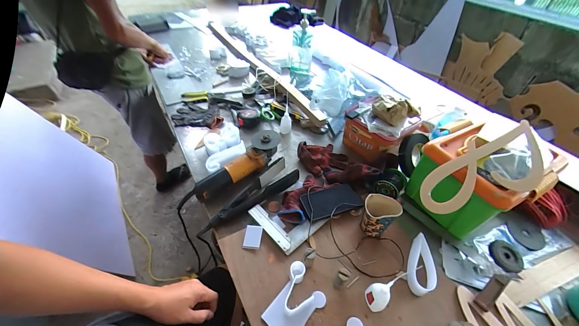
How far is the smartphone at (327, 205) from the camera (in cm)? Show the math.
Edges: (303, 211), (359, 195)
Real span parallel to the image plane ≈ 15.2 cm
Span in the image = √((359 - 303)² + (211 - 195)²) = 58 px
Focal length ≈ 250 px
Distance from the camera = focal length · real span / span in the image = 250 · 15.2 / 58 = 65.5 cm
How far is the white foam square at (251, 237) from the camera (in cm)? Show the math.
Edges: (254, 225), (250, 249)
Real span parallel to the image plane ≈ 5.7 cm
Span in the image = √((254 - 250)² + (249 - 225)²) = 24 px
Distance from the camera = focal length · real span / span in the image = 250 · 5.7 / 24 = 59.4 cm
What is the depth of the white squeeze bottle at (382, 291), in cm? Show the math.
Edges: (403, 272), (378, 311)
Real span parallel to the image plane ≈ 8.7 cm
Span in the image = √((403 - 378)² + (311 - 272)²) = 46 px
Distance from the camera = focal length · real span / span in the image = 250 · 8.7 / 46 = 47.3 cm
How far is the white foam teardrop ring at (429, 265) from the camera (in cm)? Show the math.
Edges: (415, 237), (424, 294)
Real span parallel to the image plane ≈ 13.1 cm
Span in the image = √((424 - 415)² + (294 - 237)²) = 58 px
Distance from the camera = focal length · real span / span in the image = 250 · 13.1 / 58 = 56.5 cm
